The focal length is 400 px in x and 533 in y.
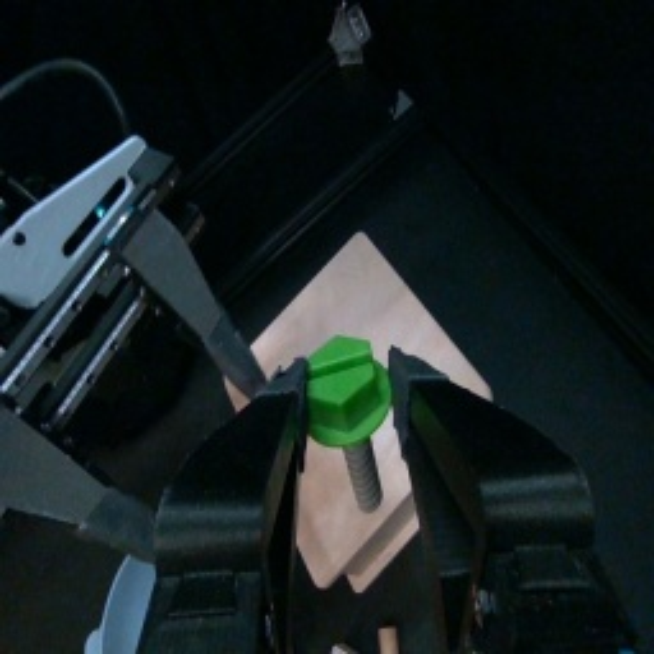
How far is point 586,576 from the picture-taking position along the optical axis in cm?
6.9

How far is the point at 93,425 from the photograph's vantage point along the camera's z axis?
0.480 m

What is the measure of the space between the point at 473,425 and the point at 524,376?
0.304m

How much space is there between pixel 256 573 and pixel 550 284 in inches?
15.18

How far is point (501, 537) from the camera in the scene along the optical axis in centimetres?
7.1

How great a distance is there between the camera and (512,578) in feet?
0.227

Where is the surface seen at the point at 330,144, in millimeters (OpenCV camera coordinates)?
(2, -183, 541)

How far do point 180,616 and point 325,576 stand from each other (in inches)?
8.43

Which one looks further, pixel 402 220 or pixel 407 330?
pixel 402 220

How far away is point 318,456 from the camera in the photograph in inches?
11.53

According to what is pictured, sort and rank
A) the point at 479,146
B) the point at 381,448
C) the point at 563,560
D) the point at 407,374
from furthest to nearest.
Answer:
the point at 479,146, the point at 381,448, the point at 407,374, the point at 563,560

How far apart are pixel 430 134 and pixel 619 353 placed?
278mm

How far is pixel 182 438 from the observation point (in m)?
0.456

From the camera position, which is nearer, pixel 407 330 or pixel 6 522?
pixel 407 330

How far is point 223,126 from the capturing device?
604 millimetres

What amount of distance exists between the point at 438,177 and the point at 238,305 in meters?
0.265

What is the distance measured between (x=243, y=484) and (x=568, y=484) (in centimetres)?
6.0

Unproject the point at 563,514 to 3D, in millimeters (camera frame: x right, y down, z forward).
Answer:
(42, 25, 71)

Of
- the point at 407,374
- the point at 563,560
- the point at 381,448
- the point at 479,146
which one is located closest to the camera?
the point at 563,560

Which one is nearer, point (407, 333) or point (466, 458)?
point (466, 458)

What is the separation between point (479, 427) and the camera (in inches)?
3.49

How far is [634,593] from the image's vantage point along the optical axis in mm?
285

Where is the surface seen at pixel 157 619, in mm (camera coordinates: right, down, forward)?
(-29, 37, 67)
